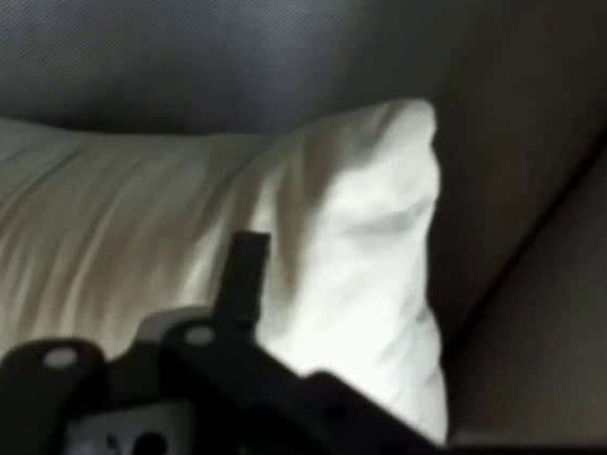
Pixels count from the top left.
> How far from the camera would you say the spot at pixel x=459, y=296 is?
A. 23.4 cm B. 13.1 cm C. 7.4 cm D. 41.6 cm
D
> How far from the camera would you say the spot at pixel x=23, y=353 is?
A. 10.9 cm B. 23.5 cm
A
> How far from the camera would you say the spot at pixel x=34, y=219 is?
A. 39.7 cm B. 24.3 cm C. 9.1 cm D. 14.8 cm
B
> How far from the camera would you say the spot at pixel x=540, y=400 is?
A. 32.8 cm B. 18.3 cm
A
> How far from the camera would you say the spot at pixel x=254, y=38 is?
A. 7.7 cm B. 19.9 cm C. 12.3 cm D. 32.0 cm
D
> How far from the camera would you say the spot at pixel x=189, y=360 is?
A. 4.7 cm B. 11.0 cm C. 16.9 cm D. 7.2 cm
B
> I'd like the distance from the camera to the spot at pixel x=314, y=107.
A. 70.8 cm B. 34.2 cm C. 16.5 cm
B
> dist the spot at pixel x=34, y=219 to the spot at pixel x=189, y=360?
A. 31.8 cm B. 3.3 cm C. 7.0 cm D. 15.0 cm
D
